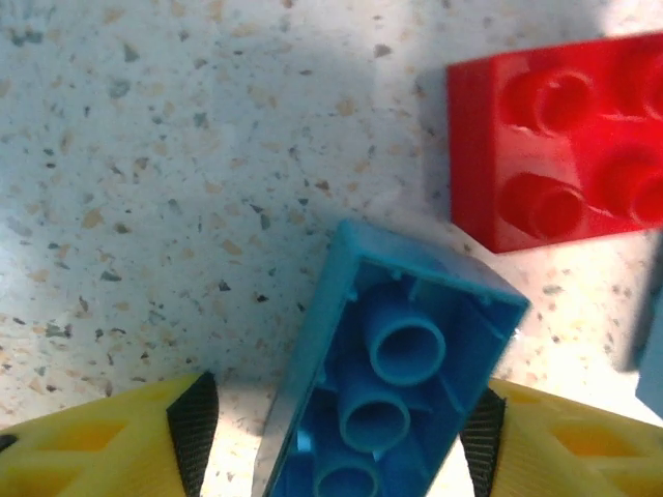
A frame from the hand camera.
From this vantage point, how far off is the upside-down blue lego at (388, 399)?

74 millimetres.

Tell me the distance between the camera and the red lego at (559, 155).

64 millimetres.

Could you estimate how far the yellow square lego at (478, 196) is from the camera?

No yellow square lego in view.

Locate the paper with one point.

Paper not visible.

